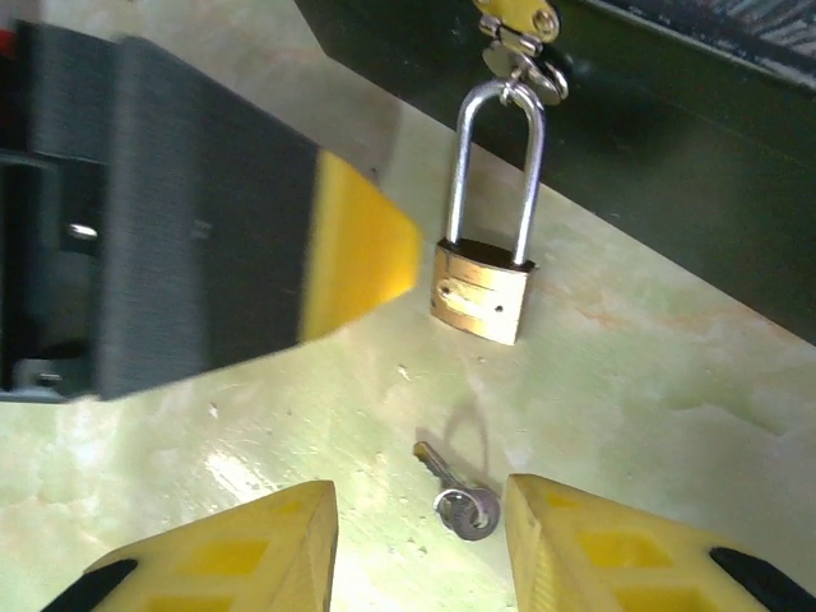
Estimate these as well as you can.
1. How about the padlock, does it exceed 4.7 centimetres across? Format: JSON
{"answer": false}
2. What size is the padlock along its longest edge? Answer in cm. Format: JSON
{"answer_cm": 7.1}
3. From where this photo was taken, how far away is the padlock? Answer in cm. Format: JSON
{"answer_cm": 14.5}
